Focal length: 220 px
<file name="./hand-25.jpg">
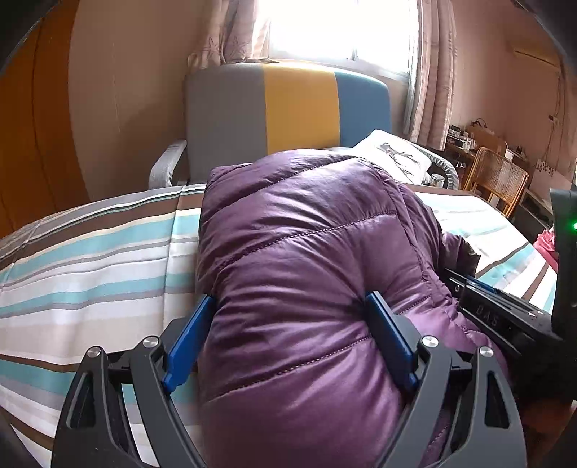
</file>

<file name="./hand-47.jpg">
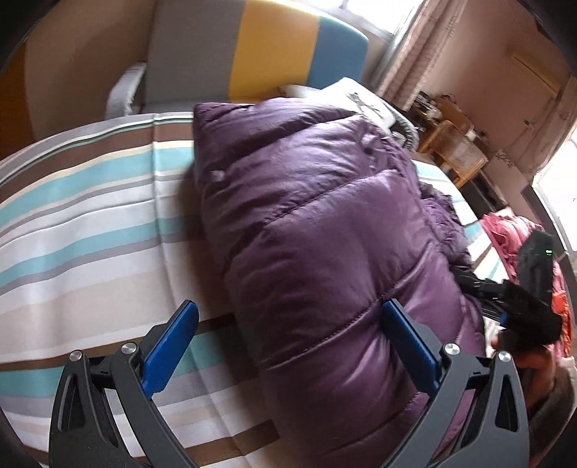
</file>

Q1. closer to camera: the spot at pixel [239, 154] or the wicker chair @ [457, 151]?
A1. the spot at pixel [239, 154]

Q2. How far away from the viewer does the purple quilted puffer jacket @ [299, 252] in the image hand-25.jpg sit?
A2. roughly 10.8 cm

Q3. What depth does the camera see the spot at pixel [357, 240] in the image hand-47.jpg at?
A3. roughly 10.8 cm

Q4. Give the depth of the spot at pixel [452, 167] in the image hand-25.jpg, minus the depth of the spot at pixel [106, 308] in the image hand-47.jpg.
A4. 71.2 cm

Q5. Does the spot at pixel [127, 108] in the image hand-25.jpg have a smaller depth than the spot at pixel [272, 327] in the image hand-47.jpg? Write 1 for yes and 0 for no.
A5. 0

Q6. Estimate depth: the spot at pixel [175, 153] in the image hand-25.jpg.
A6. roughly 65.1 cm

